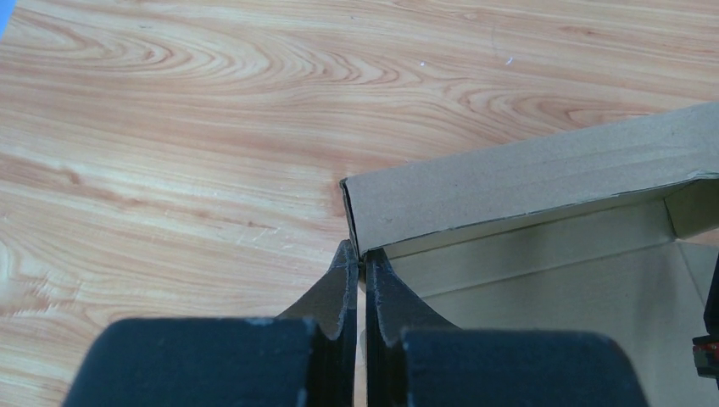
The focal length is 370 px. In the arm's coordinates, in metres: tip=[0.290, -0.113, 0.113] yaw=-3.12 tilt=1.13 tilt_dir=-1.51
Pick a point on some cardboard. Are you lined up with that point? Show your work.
Cardboard: pixel (525, 229)
Spot straight below the gripper: (362, 250)
Offset right in the picture: about 0.100 m
Offset up in the picture: about 0.026 m
Picture right, in the arm's axes = (cos(yaw), sin(yaw)) = (cos(-3.12), sin(-3.12)) = (-1.000, -0.022)
Picture up, in the arm's axes = (-sin(yaw), cos(yaw)) = (0.022, -1.000)
Move = offset right * picture right + offset up * picture up = 0.100 * (-1.000, -0.022) + 0.026 * (0.022, -1.000) = (-0.099, -0.028) m
Goal = tip + move = (0.290, -0.113) + (-0.099, -0.028) = (0.191, -0.141) m
Length of the move = sqrt((-0.099)^2 + (-0.028)^2) = 0.103 m
Lined up (within 0.02 m)? 0.103 >= 0.02, so no
